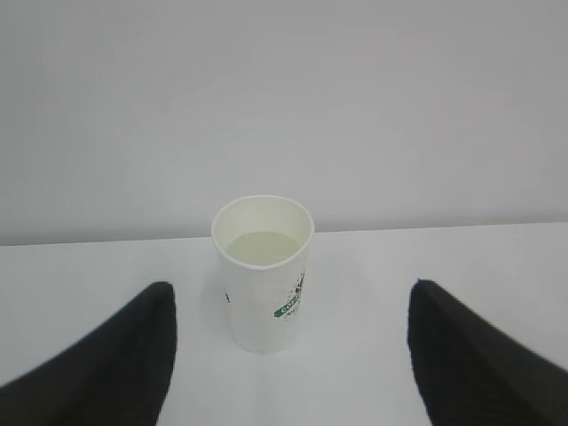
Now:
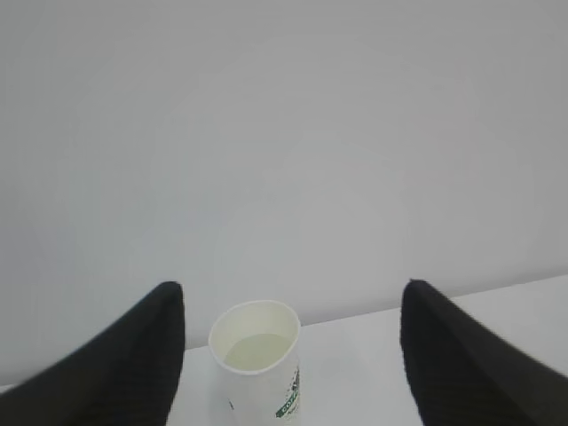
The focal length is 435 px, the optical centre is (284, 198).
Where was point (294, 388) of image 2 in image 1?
[297, 290]
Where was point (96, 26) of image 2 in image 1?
out of view
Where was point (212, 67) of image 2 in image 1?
out of view
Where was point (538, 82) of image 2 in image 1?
out of view
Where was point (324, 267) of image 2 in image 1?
[345, 174]
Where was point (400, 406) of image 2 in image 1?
[403, 326]
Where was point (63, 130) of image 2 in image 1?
out of view
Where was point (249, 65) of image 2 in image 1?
out of view
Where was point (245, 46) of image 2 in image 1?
out of view
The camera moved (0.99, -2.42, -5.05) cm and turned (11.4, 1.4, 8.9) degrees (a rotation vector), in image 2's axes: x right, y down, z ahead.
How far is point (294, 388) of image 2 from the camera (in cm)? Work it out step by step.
In image 1: (297, 290)
Lens distortion: small
Without the rotation = (297, 290) rotated by (-11.4, -1.4, -8.9) degrees = (309, 383)
Parallax in x = 309 − 294 = 15 px
Pixels from centre = 309 − 284 = 25 px
Depth = (focal length × move right − pixels from centre × move ahead) ÷ parallax = (435 × 0.99 − 25 × (-5.05)) ÷ 15 = (430.65 − (-126.25)) ÷ 15 = 556.9 ÷ 15 = 37.1 cm
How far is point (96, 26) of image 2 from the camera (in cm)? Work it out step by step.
In image 1: out of view, so can't triangulate
Estimated depth ≈ 38.4 cm
